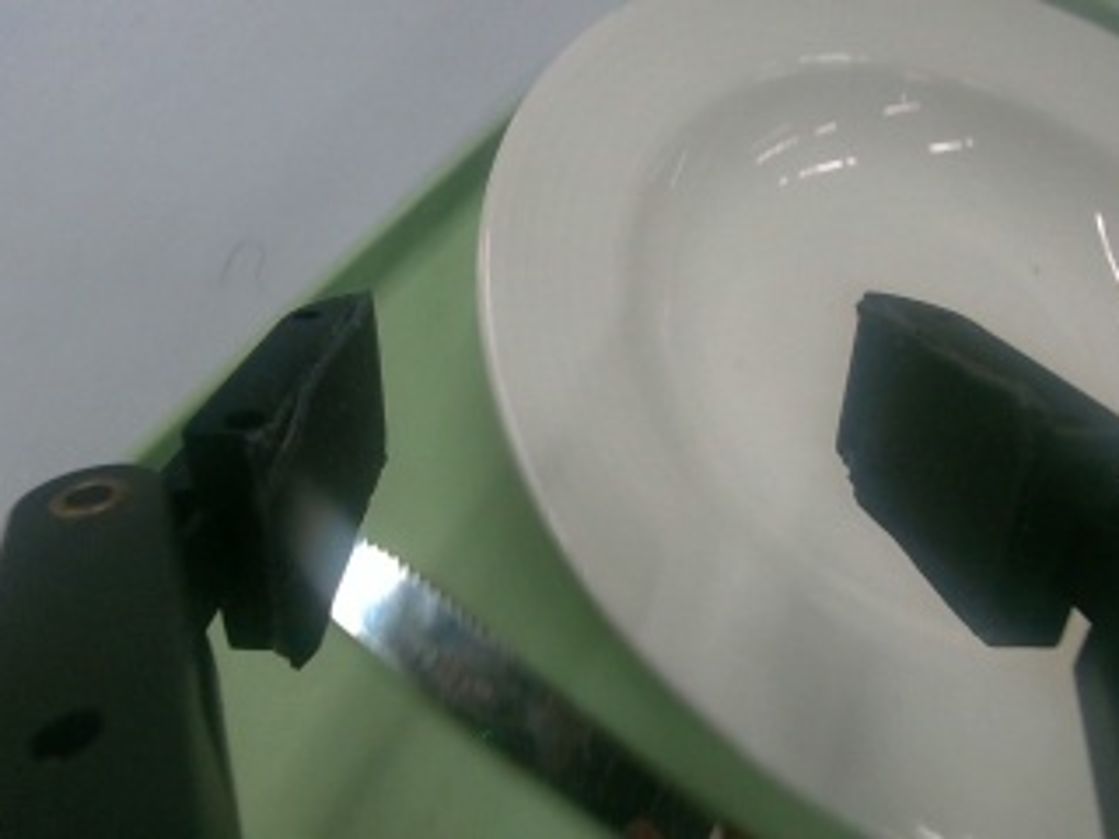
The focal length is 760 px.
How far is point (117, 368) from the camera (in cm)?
16.1
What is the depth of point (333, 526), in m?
0.092
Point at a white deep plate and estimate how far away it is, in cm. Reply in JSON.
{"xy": [774, 155], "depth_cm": 19.8}
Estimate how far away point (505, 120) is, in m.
0.189
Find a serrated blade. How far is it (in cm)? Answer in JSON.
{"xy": [393, 613], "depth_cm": 14.3}
